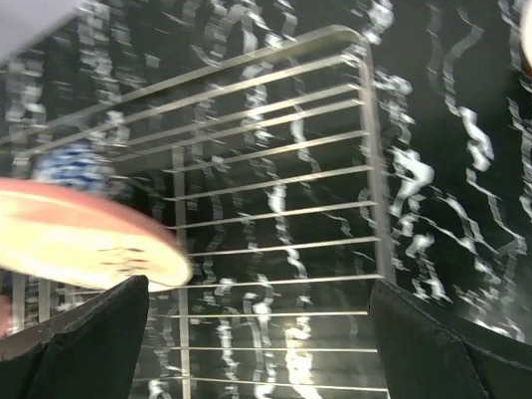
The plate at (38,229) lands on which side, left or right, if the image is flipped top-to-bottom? left
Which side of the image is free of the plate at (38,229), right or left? right
